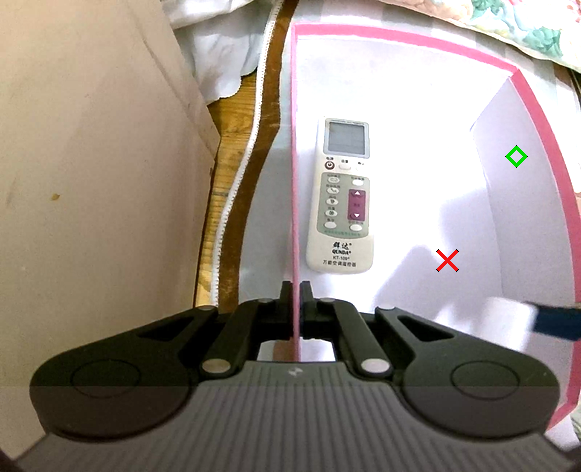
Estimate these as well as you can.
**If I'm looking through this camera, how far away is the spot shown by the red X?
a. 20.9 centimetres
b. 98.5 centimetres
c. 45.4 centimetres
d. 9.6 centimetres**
a

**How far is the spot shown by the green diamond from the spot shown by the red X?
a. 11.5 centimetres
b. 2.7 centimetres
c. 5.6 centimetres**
a

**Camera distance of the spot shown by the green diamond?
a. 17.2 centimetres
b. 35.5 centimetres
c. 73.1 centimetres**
a

